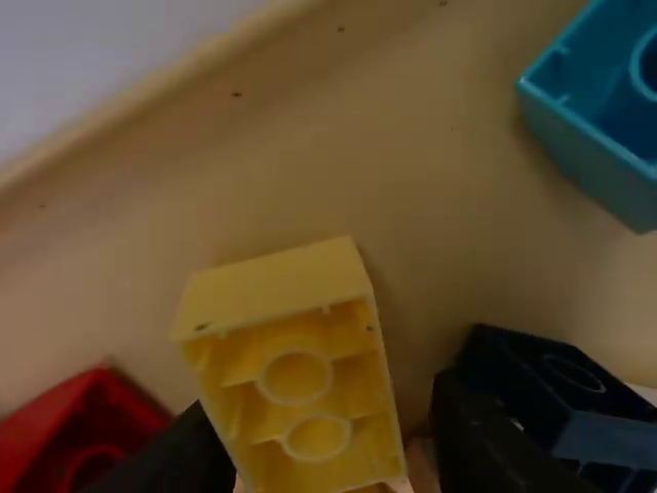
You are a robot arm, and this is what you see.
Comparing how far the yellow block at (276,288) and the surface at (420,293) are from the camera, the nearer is the yellow block at (276,288).
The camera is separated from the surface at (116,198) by 2.9 in.
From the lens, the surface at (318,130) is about 2.9 in away.
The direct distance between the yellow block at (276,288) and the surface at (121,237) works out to 1.3 in.
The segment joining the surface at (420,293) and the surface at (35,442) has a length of 3.2 in.
